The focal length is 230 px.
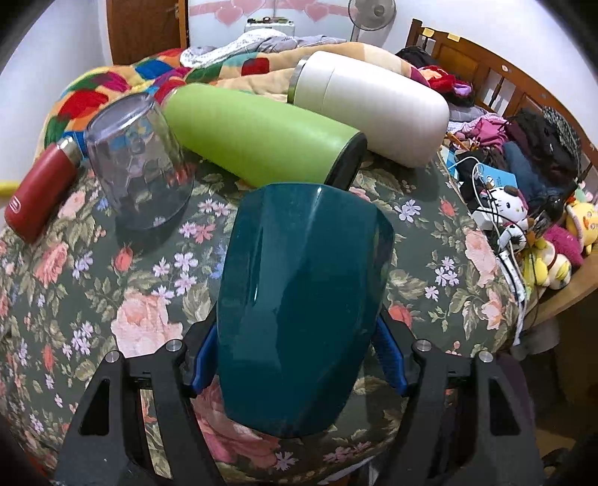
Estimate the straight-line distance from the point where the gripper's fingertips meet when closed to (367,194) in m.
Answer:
0.103

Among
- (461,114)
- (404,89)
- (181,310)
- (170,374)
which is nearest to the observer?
(170,374)

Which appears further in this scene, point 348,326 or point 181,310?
point 181,310

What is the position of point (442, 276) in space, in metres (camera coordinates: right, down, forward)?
(0.106, 0.026, 0.147)

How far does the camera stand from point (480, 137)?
622 millimetres

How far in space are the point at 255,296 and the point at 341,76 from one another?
17.6 centimetres

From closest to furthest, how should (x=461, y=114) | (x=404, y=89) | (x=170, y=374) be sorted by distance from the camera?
(x=170, y=374) < (x=404, y=89) < (x=461, y=114)

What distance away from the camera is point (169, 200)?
0.146 metres

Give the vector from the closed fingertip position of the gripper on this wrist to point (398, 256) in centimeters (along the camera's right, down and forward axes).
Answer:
(7.0, -2.4, 2.1)

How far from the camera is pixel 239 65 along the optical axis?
506 millimetres

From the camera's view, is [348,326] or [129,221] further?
[129,221]

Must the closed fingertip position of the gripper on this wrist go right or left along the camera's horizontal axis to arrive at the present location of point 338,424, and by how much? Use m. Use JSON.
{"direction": "right", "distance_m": 0.021}

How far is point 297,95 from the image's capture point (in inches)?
6.57

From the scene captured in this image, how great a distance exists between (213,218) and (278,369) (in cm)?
11.9

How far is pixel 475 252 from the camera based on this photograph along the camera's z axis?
162 millimetres

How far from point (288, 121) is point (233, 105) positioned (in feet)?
0.154

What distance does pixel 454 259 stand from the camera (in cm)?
15.6

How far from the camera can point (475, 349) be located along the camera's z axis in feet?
0.387

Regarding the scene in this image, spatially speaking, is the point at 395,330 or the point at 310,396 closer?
the point at 310,396

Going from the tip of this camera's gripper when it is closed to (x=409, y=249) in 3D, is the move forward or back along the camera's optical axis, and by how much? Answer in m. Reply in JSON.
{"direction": "forward", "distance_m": 0.025}

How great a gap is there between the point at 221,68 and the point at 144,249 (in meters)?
0.634

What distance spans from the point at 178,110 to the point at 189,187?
66 mm

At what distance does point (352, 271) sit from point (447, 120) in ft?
0.564

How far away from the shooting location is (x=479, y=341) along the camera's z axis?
0.398 feet

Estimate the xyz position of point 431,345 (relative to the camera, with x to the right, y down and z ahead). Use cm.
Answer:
(5.1, 4.0, 7.1)

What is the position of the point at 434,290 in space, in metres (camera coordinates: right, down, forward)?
(0.095, 0.035, 0.141)

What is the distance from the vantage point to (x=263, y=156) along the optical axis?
0.417 ft
